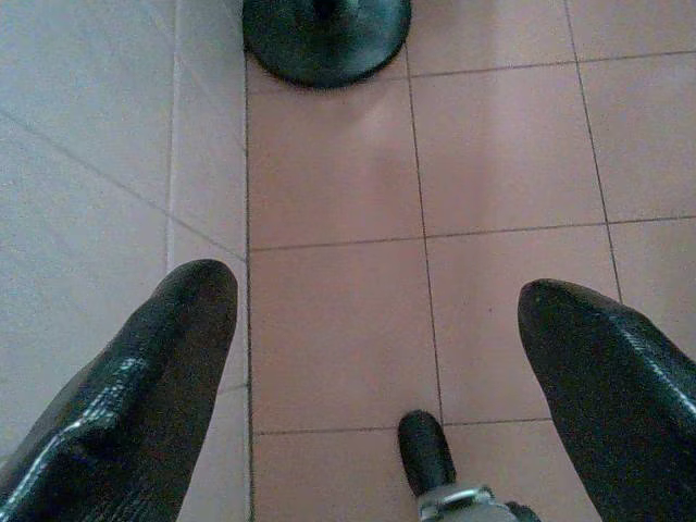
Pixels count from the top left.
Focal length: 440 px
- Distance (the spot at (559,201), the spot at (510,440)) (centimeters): 37.0
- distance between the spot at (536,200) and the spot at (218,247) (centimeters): 48.7
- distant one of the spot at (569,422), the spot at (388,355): spot at (388,355)
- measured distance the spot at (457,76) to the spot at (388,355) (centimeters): 47.5
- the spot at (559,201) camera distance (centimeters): 69.3
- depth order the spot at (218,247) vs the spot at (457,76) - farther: spot at (457,76)
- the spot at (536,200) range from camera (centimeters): 69.6
